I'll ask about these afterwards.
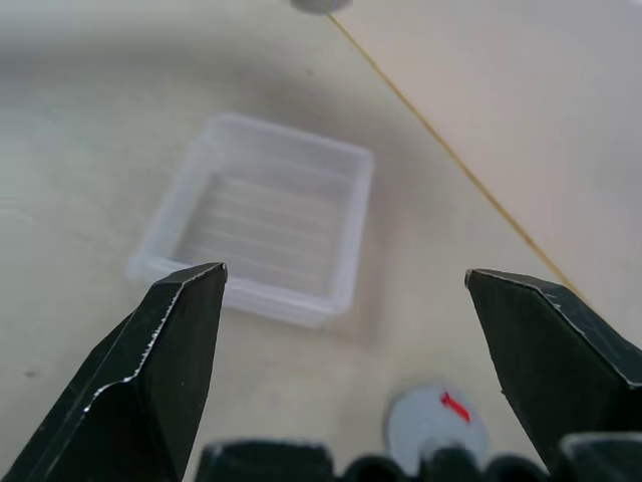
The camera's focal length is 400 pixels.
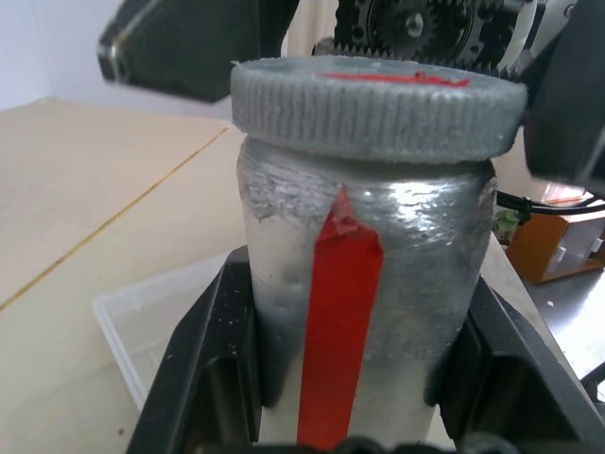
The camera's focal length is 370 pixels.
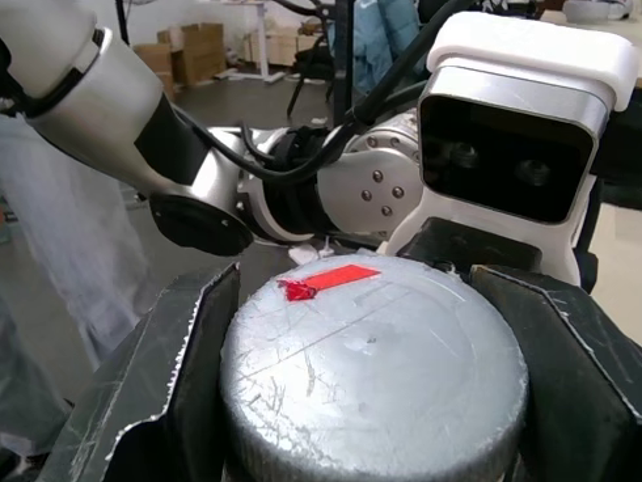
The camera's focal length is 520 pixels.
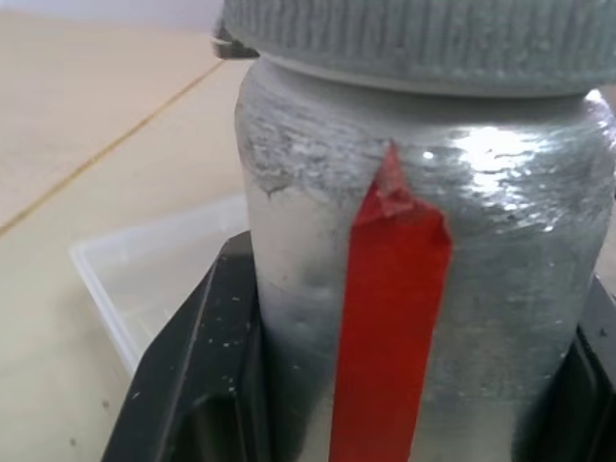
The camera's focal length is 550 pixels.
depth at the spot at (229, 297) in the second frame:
7.0cm.
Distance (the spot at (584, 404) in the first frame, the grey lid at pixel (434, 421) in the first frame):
12.5cm.
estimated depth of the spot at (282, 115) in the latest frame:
6.0cm.
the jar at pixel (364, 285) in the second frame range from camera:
5.5cm.
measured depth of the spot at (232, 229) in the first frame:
21.9cm.
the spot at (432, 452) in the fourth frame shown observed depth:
6.8cm.
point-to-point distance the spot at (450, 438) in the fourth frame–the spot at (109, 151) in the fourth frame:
37.1cm.
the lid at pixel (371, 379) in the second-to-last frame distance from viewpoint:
7.2cm.
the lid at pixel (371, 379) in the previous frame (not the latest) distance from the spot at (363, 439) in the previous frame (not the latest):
0.9cm.
